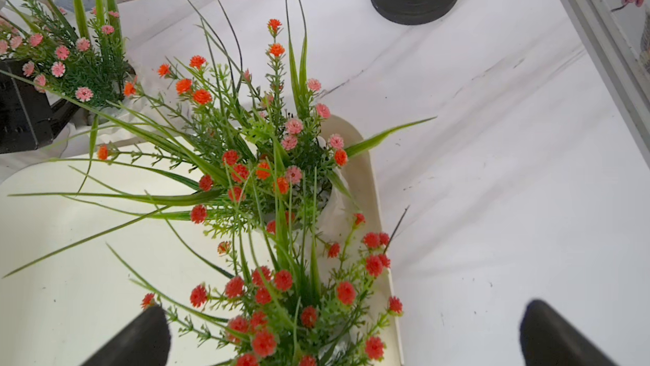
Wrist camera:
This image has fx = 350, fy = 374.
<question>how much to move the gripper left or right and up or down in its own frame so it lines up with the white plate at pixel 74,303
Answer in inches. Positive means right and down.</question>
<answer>[-10.4, 8.2]</answer>
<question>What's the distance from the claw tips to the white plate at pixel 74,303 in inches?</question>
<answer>14.9</answer>
